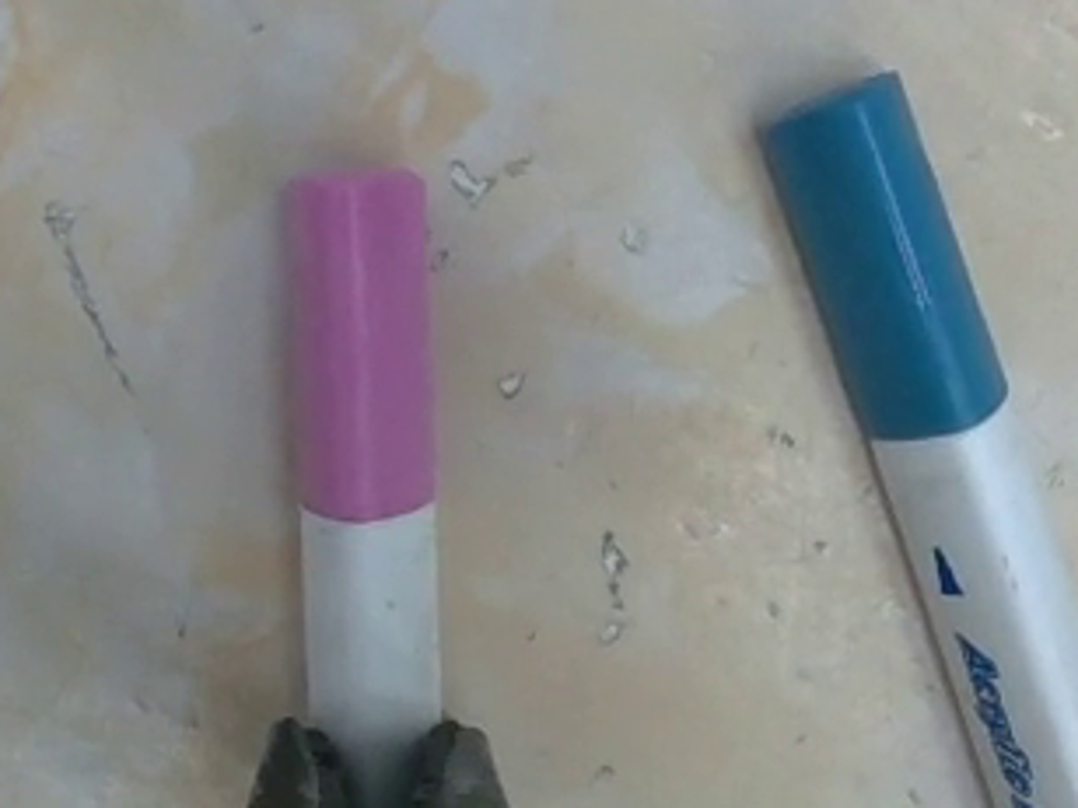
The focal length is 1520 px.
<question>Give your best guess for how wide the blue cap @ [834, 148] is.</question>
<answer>1.2 cm.</answer>
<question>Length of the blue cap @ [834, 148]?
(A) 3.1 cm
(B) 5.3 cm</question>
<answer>A</answer>
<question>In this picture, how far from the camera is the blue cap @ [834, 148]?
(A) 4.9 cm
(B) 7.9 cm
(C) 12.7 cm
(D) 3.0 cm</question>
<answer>C</answer>
